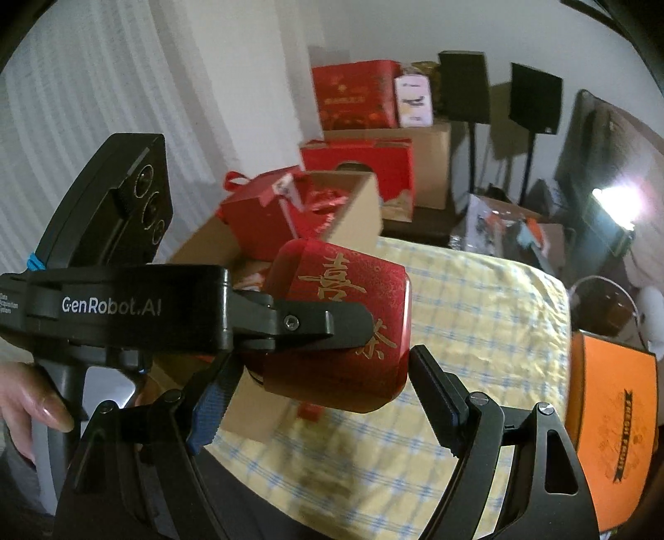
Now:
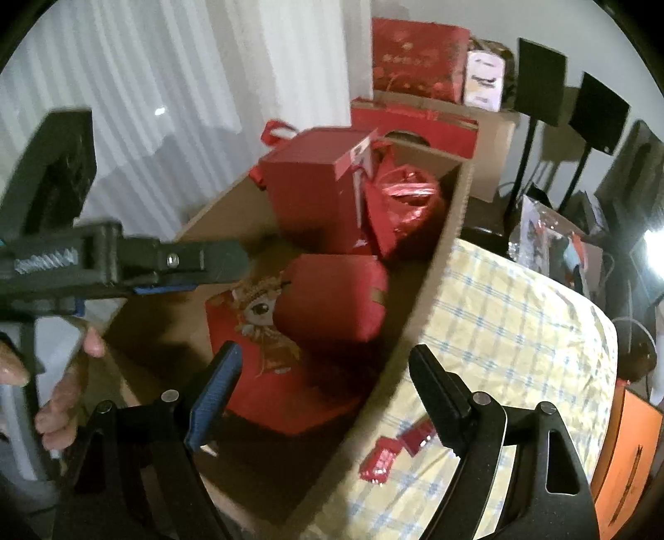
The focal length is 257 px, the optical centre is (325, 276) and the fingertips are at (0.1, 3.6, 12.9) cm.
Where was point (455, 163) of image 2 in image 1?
[358, 178]
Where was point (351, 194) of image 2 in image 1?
[281, 216]
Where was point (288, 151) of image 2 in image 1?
[239, 194]
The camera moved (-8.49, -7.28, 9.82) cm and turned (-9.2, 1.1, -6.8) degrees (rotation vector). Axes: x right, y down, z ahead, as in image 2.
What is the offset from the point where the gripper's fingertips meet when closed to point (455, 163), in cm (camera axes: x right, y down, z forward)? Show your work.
Same point in image 1: (358, 178)
Lens distortion: too large to triangulate
Estimated depth ≈ 25.2 cm
Right of the camera ≈ 15.3 cm
Down from the camera ≈ -13.2 cm
Offset = (right, down, depth) − fingertips = (15.3, -13.2, 25.2) − (0.1, 3.6, 12.9) = (15.2, -16.8, 12.3) cm
Between the fingers? no
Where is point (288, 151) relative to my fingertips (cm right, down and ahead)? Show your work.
Same point in image 1: (239, 194)
Lens distortion: too large to triangulate
Estimated depth ≈ 25.8 cm
Right of the camera ≈ -4.1 cm
Down from the camera ≈ -13.8 cm
Offset = (right, down, depth) − fingertips = (-4.1, -13.8, 25.8) − (0.1, 3.6, 12.9) = (-4.2, -17.4, 12.9) cm
Between the fingers? no
